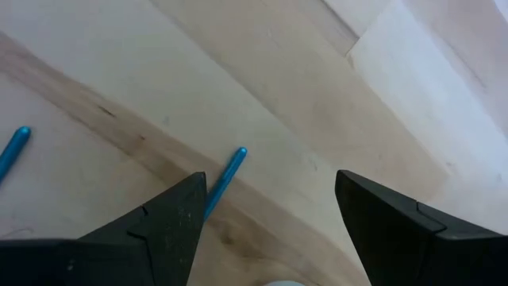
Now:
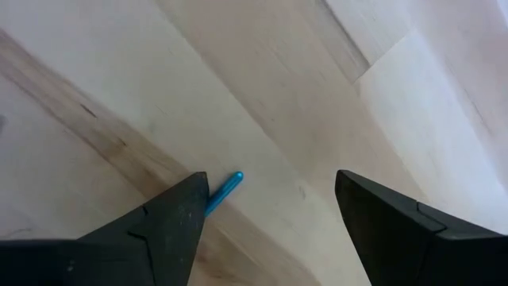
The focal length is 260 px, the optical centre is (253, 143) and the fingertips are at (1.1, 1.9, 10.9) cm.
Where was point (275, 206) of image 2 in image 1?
[287, 180]
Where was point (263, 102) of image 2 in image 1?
[265, 84]
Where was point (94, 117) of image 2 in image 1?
[112, 116]
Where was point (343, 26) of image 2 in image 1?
[329, 6]
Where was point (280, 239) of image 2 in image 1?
[297, 212]
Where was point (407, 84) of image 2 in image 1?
[396, 51]
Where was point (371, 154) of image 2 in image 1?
[372, 121]
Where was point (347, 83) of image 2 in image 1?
[339, 57]
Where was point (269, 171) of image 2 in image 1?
[277, 147]
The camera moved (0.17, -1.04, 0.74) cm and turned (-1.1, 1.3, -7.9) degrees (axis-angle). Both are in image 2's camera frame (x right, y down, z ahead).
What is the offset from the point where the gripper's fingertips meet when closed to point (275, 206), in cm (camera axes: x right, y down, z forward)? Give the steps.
In image 1: (287, 180)
Lens distortion: small
Without the rotation = (287, 180) rotated by (1.1, -1.3, 7.9) degrees = (276, 179)
Shift in y = 179 − 206 = -27 px
Pixels from centre = 179 − 143 = 36 px
Depth = (focal length × move down − pixels from centre × move ahead) ÷ shift = (260 × (-1.04) − 36 × 0.74) ÷ (-27) = (-270.4 − 26.64) ÷ (-27) = -297.04 ÷ (-27) = 11.0 cm
Right of the camera = (x − centre x) × depth ÷ focal length = (275 − 253) × 11.0 ÷ 260 = 0.9 cm
Down from the camera = (y − centre y) × depth ÷ focal length = (206 − 143) × 11.0 ÷ 260 = 2.7 cm
Offset = (right, down, depth) − fingertips = (0.9, 2.7, 11.0) − (1.1, 1.9, 10.9) = (-0.2, 0.8, 0.1) cm
Is that point where the fingertips would close? yes
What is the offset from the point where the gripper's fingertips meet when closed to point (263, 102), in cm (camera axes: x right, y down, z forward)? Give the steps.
In image 1: (265, 84)
Lens distortion: small
Without the rotation = (265, 84) rotated by (1.1, -1.3, 7.9) degrees = (268, 81)
Shift in y = 81 − 102 = -21 px
Pixels from centre = 81 − 143 = -62 px
Depth = (focal length × move down − pixels from centre × move ahead) ÷ shift = (260 × (-1.04) − (-62) × 0.74) ÷ (-21) = (-270.4 − (-45.88)) ÷ (-21) = -224.52 ÷ (-21) = 10.7 cm
Right of the camera = (x − centre x) × depth ÷ focal length = (263 − 253) × 10.7 ÷ 260 = 0.4 cm
Down from the camera = (y − centre y) × depth ÷ focal length = (102 − 143) × 10.7 ÷ 260 = -1.7 cm
Offset = (right, down, depth) − fingertips = (0.4, -1.7, 10.7) − (1.1, 1.9, 10.9) = (-0.7, -3.6, -0.2) cm
Is that point where the fingertips would close? no
